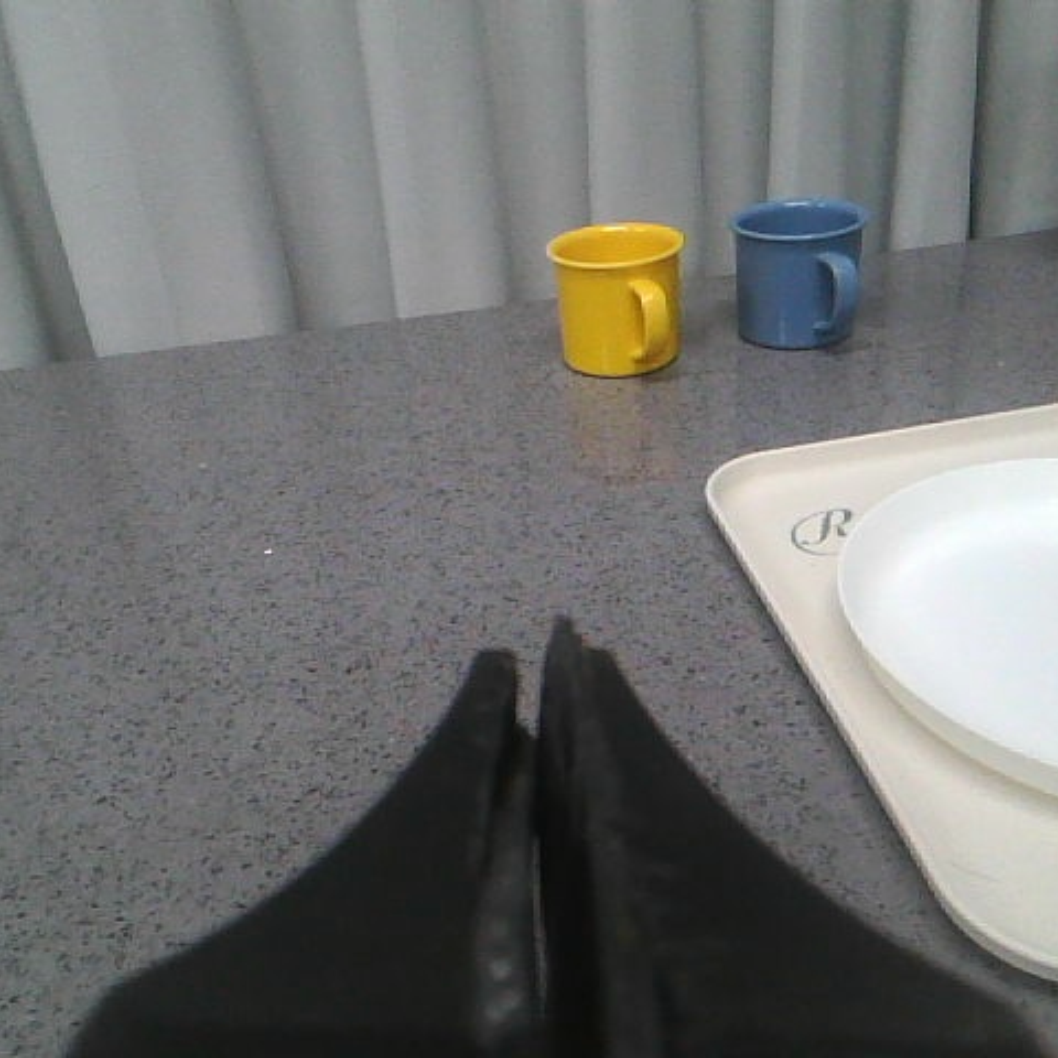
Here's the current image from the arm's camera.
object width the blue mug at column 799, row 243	7.1 cm
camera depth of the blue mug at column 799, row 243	58.5 cm
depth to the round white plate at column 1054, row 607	38.3 cm
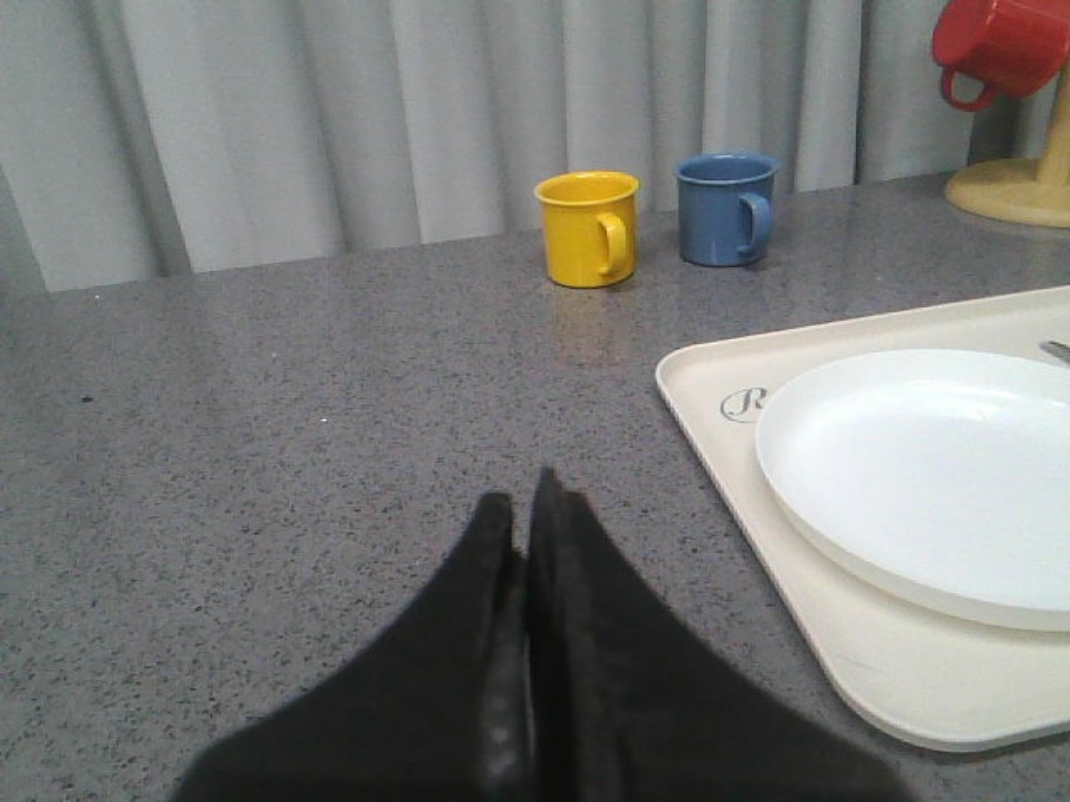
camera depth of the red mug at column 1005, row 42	58.1 cm
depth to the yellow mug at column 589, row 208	57.2 cm
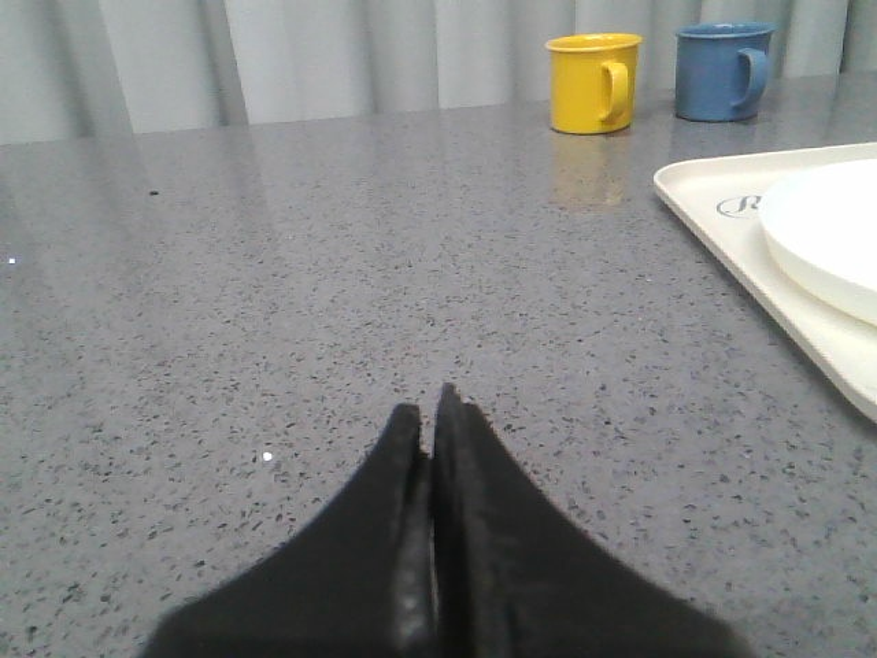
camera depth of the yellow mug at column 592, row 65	52.4 cm
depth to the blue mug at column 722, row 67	53.0 cm
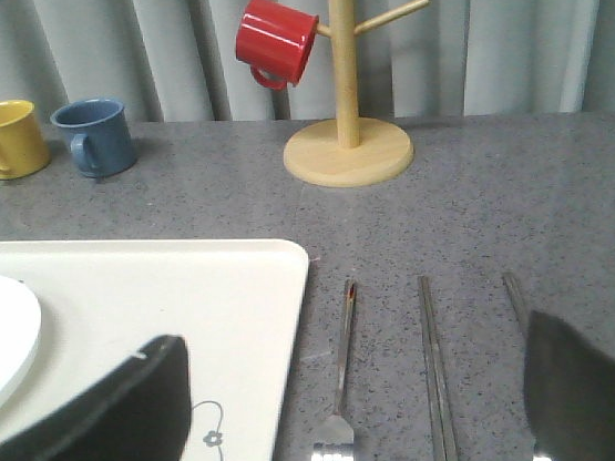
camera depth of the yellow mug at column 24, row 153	61.5 cm
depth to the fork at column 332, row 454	32.4 cm
